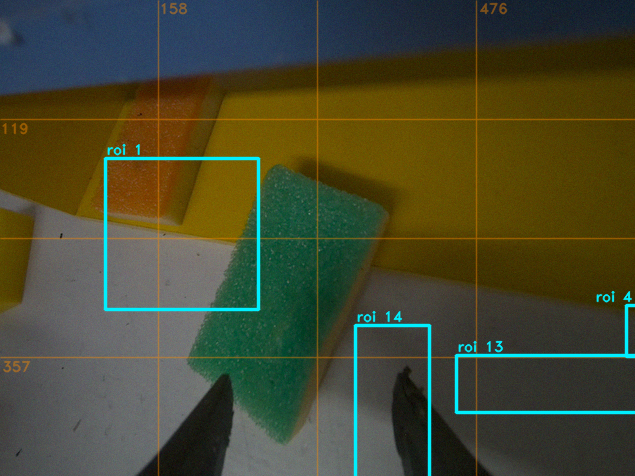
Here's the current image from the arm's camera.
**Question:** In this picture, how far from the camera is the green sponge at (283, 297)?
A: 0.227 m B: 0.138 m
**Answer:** B

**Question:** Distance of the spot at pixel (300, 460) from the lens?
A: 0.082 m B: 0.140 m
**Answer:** B

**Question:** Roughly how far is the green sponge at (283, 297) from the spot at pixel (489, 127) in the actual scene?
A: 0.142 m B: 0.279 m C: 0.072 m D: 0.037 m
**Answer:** A

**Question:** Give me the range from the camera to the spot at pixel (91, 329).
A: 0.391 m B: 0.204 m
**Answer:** B

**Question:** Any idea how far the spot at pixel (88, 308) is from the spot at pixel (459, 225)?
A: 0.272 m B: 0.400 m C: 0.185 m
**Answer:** A

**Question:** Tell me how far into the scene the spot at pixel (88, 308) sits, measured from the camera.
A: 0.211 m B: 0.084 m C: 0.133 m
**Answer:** A

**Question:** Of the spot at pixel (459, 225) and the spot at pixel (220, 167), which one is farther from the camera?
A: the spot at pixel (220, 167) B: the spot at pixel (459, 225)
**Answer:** A

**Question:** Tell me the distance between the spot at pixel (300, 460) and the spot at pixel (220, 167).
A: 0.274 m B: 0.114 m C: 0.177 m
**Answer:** C

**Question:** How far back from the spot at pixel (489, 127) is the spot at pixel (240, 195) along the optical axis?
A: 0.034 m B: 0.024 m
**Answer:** A

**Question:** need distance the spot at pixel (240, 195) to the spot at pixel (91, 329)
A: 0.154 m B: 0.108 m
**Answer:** A

